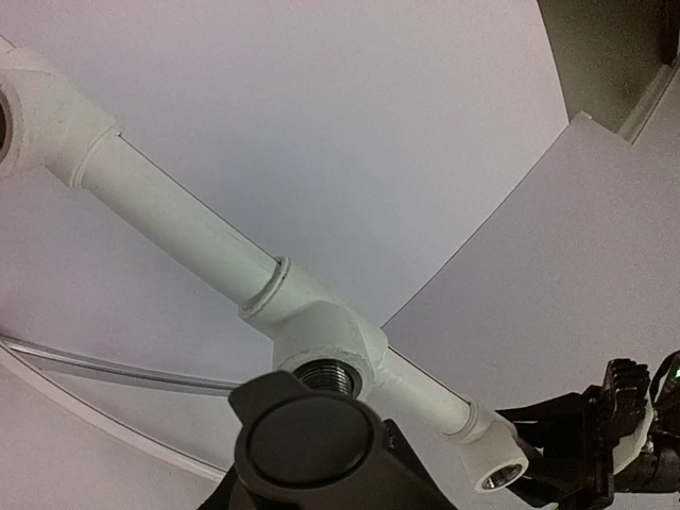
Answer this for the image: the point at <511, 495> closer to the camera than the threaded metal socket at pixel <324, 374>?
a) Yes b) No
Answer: b) No
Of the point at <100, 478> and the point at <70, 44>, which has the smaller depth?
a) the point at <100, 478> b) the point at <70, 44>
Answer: b) the point at <70, 44>
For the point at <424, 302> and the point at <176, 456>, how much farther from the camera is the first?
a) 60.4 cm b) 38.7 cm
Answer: b) 38.7 cm
